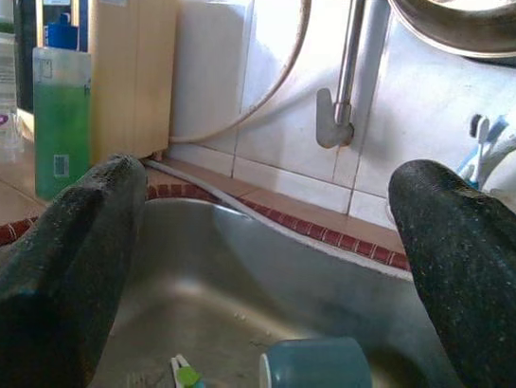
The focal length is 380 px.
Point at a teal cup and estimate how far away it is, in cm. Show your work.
Location: (315, 367)
Edge pixels: (259, 362), (367, 362)
Span in pixels = 367 - 259 = 108 px
Actual span ≈ 10.6 cm
Depth = focal length · actual span / span in pixels = 380 · 10.6 / 108 = 37.3 cm
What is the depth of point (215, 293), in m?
0.533
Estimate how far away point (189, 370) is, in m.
0.430
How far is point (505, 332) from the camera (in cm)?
6.1
